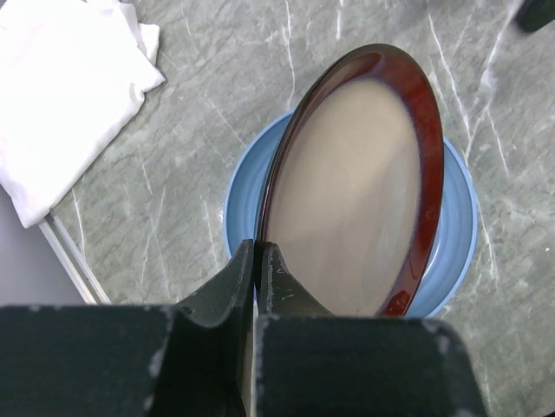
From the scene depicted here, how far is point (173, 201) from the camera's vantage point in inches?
12.36

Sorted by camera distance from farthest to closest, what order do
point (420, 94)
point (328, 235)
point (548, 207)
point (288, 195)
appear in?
point (548, 207) → point (420, 94) → point (328, 235) → point (288, 195)

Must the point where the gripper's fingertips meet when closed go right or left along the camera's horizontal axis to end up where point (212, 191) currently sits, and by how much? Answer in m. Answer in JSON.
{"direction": "left", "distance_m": 0.053}

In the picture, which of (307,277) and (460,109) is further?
(460,109)

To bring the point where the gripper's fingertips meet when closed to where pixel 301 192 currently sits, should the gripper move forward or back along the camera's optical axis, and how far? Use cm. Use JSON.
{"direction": "forward", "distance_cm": 2.3}

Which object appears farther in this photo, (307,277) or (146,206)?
(146,206)

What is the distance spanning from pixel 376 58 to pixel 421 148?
0.294 ft

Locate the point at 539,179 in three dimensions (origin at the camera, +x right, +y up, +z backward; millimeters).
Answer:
(220, 26, -280)

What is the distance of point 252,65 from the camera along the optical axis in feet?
1.00

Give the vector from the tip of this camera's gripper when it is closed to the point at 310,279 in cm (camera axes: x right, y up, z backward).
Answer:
(2.4, -1.9, -3.4)

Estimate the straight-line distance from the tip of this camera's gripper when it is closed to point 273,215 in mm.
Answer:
19

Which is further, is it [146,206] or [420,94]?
[146,206]

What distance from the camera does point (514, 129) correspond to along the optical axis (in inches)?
11.05

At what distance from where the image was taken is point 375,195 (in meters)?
0.22

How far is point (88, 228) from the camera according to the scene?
1.063 ft

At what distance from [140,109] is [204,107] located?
0.198 ft

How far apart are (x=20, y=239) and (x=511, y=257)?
1.503 feet

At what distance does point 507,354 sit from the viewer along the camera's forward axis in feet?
0.94

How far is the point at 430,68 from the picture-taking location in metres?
0.29

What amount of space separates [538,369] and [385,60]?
28.6 centimetres

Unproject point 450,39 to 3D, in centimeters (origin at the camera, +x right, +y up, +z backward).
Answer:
(14.8, 14.5, -28.5)

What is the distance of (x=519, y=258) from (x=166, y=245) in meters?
0.31

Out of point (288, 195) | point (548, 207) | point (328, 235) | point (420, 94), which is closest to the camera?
point (288, 195)

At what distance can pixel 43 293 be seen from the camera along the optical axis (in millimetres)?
326

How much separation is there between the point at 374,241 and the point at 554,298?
186 mm

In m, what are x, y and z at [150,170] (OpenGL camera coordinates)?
(-0.117, 0.037, -0.316)

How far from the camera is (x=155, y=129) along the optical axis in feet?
1.03
